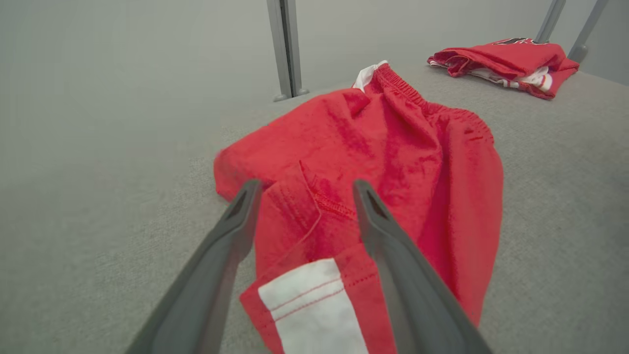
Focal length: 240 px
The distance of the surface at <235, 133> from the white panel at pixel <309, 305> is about 24.4 centimetres.
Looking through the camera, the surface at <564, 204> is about 19.8 centimetres away.
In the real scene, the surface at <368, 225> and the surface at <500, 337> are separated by 13.2 centimetres, point to point.
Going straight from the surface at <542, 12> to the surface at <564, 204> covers 110.1 centimetres.
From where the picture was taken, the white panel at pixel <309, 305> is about 11.8 centimetres away.
